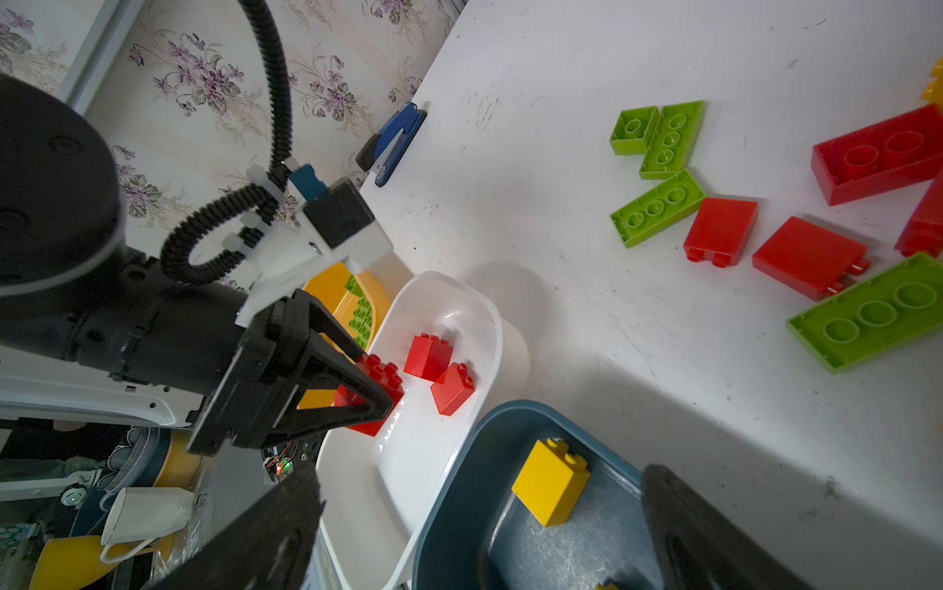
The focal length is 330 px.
Would you say the lime green brick seen at column 679, row 124 is wider than 20 mm? Answer yes or no. Answer: yes
When the lime green brick seen at column 679, row 124 is moved to the yellow brick seen at column 548, row 486, is the motion up or down in the image? Answer: down
which way must the lime green brick seen at column 679, row 124 travel sideways to end up centred in the photo? Answer: left
